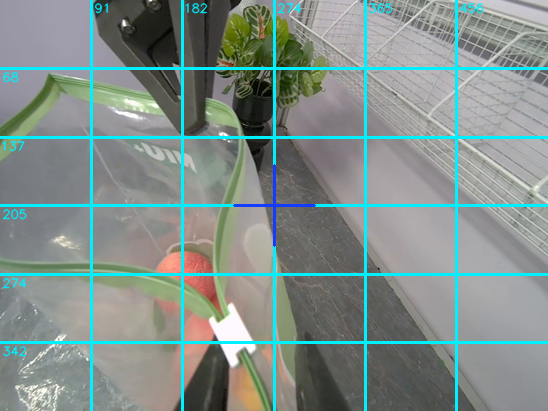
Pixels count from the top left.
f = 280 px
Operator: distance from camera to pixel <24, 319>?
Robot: The distance between the lens and pixel <24, 319> is 33.8 cm.
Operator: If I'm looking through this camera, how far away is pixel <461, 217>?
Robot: The z-distance from the camera to pixel <461, 217> is 43.9 cm.
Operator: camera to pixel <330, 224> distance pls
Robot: Relative to the camera, pixel <330, 224> sits at a depth of 60.1 cm.
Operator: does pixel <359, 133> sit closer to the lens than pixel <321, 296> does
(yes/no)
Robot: no
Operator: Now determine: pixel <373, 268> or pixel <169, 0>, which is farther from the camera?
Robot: Of the pair pixel <373, 268> and pixel <169, 0>, the one farther out is pixel <373, 268>.
